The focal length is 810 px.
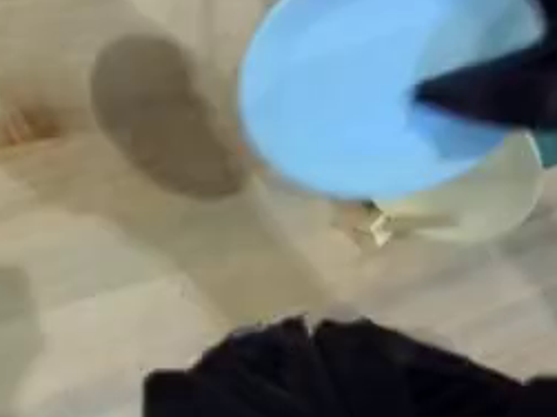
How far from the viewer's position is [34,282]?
0.418 metres

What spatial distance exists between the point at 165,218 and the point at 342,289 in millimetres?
145

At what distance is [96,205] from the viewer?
1.457 feet

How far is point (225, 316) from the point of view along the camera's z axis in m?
0.495

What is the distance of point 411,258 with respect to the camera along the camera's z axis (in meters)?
0.595

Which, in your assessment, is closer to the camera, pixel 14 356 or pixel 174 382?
pixel 174 382

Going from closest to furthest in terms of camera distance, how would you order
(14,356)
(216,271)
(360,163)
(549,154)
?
(360,163)
(14,356)
(216,271)
(549,154)

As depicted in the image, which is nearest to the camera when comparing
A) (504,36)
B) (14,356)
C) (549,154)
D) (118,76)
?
(504,36)

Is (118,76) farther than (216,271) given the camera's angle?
No

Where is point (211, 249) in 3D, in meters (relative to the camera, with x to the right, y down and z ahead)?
(-0.040, 0.025, 0.491)

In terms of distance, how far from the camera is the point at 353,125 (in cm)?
35.0

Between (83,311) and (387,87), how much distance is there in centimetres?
20.5

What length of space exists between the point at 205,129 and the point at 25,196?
0.123 metres

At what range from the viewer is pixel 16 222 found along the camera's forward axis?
414 mm

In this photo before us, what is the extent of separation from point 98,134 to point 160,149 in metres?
0.041

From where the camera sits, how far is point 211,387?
165mm

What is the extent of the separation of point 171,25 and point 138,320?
0.173m

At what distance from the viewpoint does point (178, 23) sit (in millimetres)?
483

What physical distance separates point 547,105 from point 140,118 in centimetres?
23.3

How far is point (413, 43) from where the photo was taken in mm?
327

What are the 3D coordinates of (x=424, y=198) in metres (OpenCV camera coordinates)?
(0.089, -0.005, 0.536)

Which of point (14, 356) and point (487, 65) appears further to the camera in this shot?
point (14, 356)

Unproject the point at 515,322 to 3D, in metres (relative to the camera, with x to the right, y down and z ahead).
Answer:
(0.179, 0.089, 0.662)
